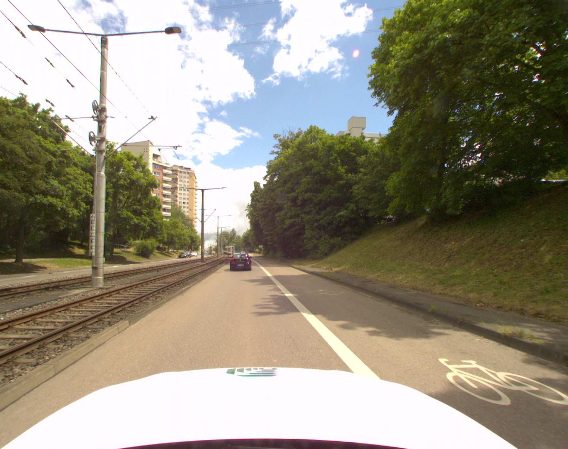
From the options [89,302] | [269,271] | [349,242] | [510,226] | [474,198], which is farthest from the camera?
[349,242]

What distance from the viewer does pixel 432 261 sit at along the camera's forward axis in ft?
45.9

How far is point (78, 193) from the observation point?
73.6 ft

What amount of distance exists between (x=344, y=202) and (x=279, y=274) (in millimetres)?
17711

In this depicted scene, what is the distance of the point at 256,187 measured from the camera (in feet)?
195

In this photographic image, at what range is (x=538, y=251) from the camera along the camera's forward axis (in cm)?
1038

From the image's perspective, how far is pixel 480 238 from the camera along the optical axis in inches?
548

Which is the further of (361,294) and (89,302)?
(361,294)

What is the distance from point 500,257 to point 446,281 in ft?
6.98

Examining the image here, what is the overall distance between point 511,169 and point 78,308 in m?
21.0

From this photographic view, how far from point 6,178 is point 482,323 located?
23173 millimetres

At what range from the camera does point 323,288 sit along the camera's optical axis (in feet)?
40.8

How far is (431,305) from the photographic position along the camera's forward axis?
748 centimetres

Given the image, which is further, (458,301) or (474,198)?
(474,198)

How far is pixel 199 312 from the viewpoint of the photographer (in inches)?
298

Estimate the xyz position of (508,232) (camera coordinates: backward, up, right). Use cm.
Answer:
(-1296, -37, 836)

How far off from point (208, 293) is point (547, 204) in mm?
13566

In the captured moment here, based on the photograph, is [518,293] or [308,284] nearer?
[518,293]

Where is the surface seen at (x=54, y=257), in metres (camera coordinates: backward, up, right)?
(-34.00, -3.84, -27.43)

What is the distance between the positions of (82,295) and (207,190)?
33963mm

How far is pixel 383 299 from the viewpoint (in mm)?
9733

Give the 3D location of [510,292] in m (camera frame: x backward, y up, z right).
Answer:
(-8.25, -1.68, 5.47)

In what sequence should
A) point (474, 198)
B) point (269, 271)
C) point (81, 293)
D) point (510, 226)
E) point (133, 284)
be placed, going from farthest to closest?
point (269, 271)
point (474, 198)
point (510, 226)
point (133, 284)
point (81, 293)
